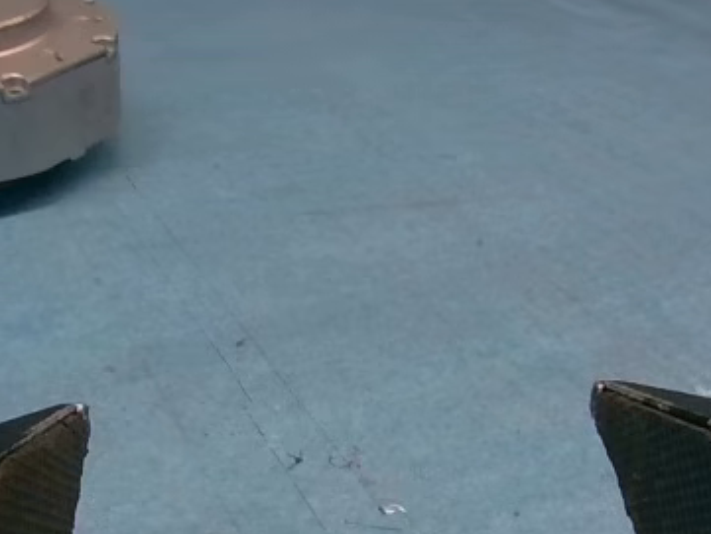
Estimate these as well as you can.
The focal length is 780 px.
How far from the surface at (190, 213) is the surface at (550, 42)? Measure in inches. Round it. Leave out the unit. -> 10
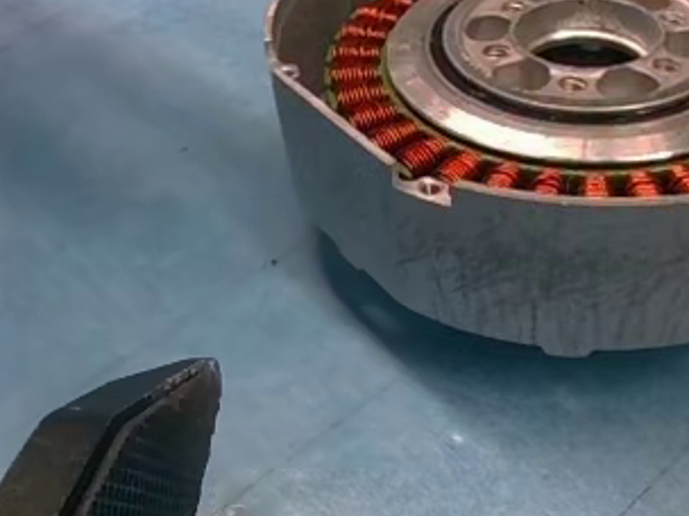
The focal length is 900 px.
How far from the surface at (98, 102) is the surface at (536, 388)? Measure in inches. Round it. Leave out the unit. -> 5
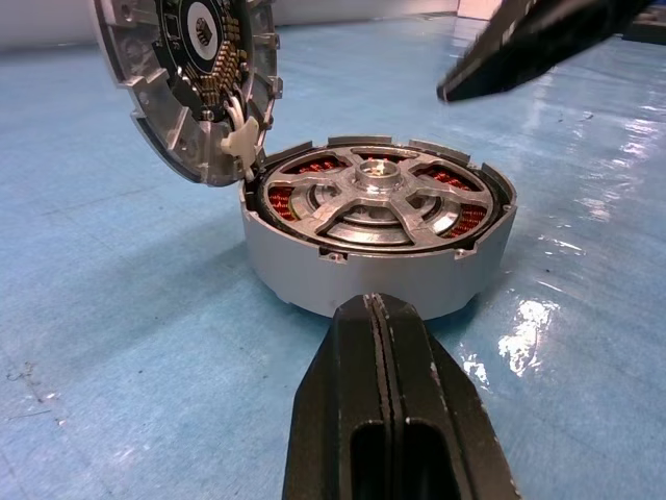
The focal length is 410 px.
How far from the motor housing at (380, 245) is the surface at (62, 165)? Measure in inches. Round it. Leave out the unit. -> 8
